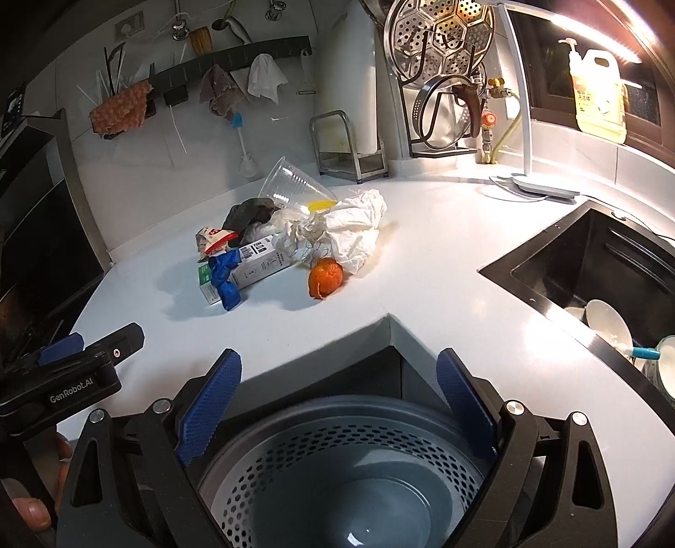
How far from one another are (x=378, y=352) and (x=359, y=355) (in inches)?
1.30

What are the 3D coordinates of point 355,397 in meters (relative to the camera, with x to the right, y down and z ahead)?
(0.014, 0.093, 0.206)

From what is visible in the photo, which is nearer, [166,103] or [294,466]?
[294,466]

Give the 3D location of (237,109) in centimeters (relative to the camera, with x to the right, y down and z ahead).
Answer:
(-25.5, -44.6, 49.8)

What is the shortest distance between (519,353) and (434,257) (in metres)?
0.133

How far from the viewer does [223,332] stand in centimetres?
21.1

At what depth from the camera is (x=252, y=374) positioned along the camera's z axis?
0.168 m

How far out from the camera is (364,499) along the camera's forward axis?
0.961 feet

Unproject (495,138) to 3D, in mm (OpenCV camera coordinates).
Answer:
(405, -386, 498)

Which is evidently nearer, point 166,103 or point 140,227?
point 166,103

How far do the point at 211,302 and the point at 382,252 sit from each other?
0.620 ft

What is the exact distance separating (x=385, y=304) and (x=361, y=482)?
29.8 cm

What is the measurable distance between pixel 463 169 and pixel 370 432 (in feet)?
1.907

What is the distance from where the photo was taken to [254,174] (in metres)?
0.613

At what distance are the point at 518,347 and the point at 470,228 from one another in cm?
18.4

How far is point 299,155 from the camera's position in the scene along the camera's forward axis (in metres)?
0.644

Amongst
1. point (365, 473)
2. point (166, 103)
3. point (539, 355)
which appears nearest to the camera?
point (539, 355)

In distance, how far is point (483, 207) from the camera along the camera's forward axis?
0.327m

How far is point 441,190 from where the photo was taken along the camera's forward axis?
412mm

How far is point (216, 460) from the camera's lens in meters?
0.173

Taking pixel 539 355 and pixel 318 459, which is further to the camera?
pixel 318 459

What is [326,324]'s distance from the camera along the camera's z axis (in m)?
0.198

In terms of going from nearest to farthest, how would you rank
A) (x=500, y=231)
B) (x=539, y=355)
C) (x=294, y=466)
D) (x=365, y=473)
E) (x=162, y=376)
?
(x=539, y=355) < (x=162, y=376) < (x=294, y=466) < (x=500, y=231) < (x=365, y=473)
